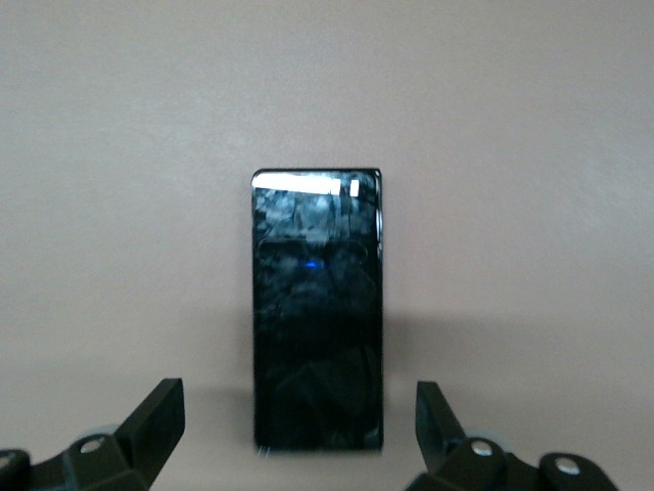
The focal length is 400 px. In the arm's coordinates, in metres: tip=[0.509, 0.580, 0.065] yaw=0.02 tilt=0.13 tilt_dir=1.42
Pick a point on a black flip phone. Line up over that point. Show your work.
Black flip phone: at (317, 217)
Spot straight below the gripper: (306, 358)
Gap right in the image ~ 0.007 m
Gap up in the image ~ 0.076 m
Image right, in the arm's axes = (cos(yaw), sin(yaw)) = (cos(0.02), sin(0.02)) = (1.000, 0.020)
Image up, in the arm's axes = (-sin(yaw), cos(yaw)) = (-0.020, 1.000)
Move = gap right * image right + gap up * image up = 0.007 * (1.000, 0.020) + 0.076 * (-0.020, 1.000) = (0.005, 0.076) m
New position = tip + move = (0.509, 0.580) + (0.005, 0.076) = (0.514, 0.656) m
Distance to move = sqrt(0.005**2 + 0.076**2) = 0.076 m
Lined up before the move (within 0.02 m)? 0.076 >= 0.02, so no
